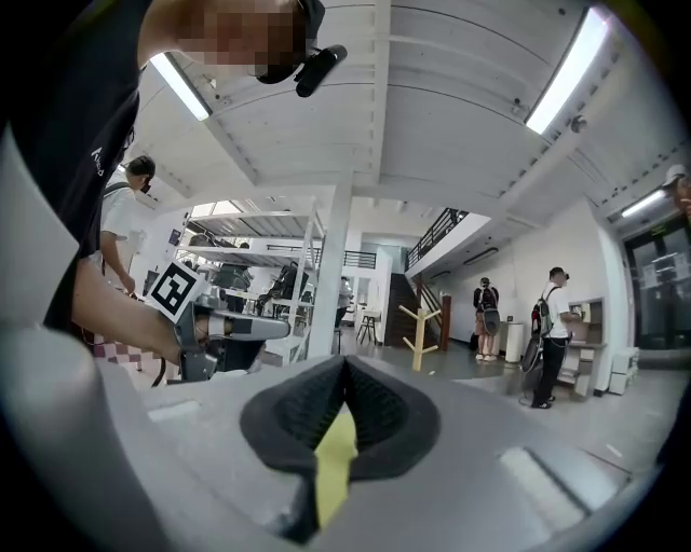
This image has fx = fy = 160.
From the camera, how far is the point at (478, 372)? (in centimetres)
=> about 192 cm
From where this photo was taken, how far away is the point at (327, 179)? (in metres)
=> about 2.25 m
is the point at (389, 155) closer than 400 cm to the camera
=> yes
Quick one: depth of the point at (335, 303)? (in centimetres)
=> about 190 cm
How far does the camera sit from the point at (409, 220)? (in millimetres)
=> about 7893 mm
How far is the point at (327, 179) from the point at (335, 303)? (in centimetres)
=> about 182 cm
